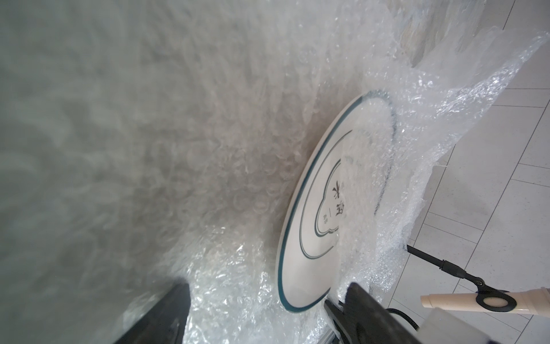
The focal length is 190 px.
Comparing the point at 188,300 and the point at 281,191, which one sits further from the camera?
the point at 281,191

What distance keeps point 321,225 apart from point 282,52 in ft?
0.383

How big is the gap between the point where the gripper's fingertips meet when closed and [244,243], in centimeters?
2.3

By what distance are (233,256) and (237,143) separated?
5.6 centimetres

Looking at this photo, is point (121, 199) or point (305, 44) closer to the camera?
point (121, 199)

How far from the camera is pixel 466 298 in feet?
1.362

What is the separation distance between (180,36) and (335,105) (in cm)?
9.2

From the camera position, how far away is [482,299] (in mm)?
389

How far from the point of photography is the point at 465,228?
519 mm

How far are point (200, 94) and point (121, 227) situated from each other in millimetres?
50

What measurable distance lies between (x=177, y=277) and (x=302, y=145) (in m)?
0.088

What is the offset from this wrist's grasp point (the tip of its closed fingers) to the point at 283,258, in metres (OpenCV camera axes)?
(0.008, 0.001, 0.033)

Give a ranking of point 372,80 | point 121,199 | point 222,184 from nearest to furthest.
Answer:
point 121,199 → point 222,184 → point 372,80

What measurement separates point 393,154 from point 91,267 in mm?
248

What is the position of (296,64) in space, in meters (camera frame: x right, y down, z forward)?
(0.012, -0.050, 0.092)

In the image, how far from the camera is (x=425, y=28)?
0.188 meters

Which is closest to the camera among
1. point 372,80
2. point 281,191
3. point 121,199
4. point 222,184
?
point 121,199

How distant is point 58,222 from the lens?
53 mm

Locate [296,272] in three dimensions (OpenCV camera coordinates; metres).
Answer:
(0.019, 0.069, 0.146)

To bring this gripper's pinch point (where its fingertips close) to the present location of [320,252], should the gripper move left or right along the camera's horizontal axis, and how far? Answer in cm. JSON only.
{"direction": "right", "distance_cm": 4.3}

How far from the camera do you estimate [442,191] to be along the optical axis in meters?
0.547

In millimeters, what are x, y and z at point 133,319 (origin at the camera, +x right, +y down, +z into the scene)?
(-55, 53, 76)

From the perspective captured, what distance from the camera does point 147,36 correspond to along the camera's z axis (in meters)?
0.055

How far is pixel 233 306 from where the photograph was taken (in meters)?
0.115

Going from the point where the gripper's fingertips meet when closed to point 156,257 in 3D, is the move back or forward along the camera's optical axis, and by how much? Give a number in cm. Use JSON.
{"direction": "back", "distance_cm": 2.0}

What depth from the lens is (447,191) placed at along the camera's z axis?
540 mm
